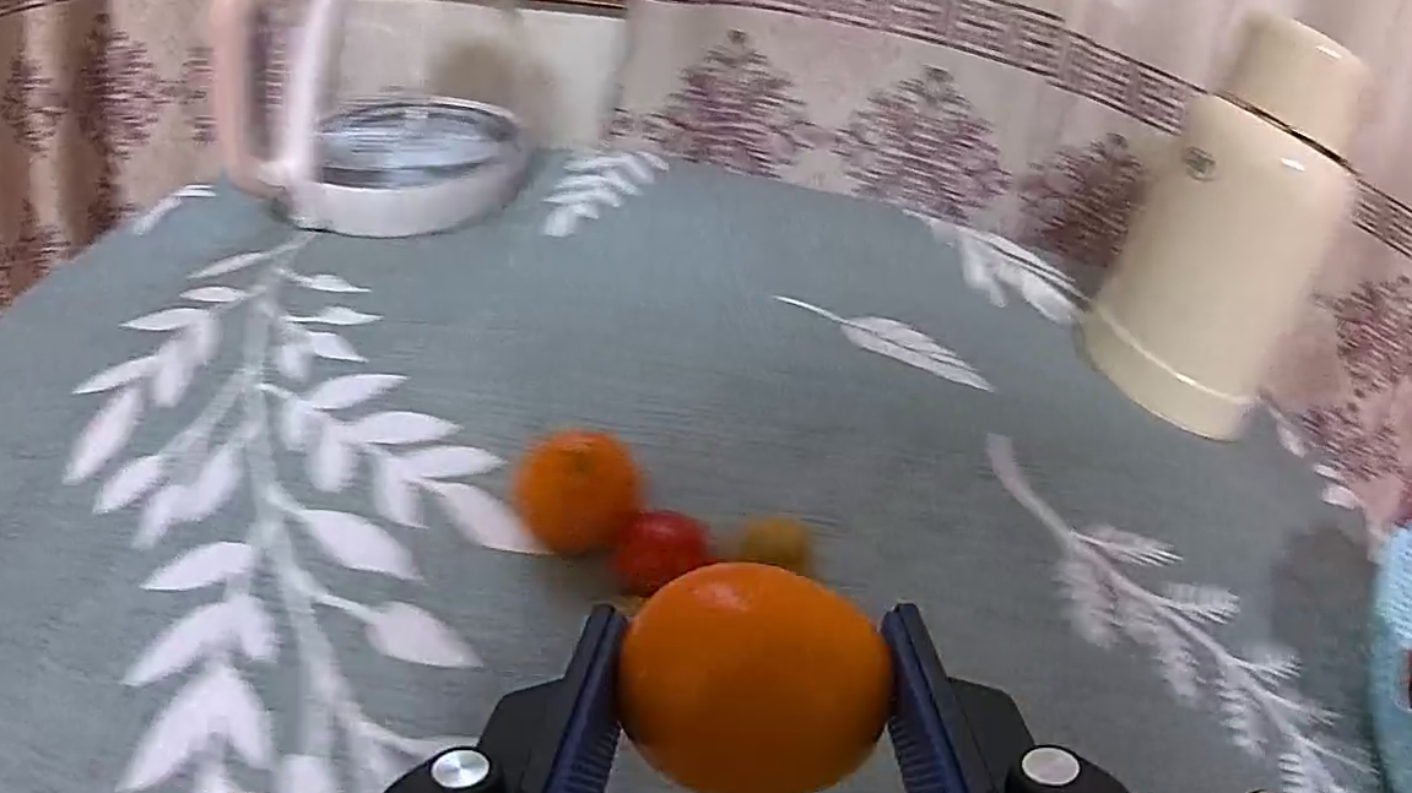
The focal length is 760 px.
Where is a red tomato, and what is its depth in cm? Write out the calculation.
Position in the image: (660, 547)
Opposite edges: (614, 572), (701, 523)
Apparent span = √((701 − 614)² + (572 − 523)²) = 100 px
True span ≈ 2.9 cm
Depth = focal length × true span ÷ apparent span = 760 × 2.9 ÷ 100 = 22.0 cm
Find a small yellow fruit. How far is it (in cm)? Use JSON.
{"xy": [774, 542], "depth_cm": 22.1}
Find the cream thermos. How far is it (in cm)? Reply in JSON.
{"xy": [1224, 234], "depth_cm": 33.9}
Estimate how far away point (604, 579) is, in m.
0.22
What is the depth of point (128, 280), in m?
0.27
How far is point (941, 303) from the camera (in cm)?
42.5
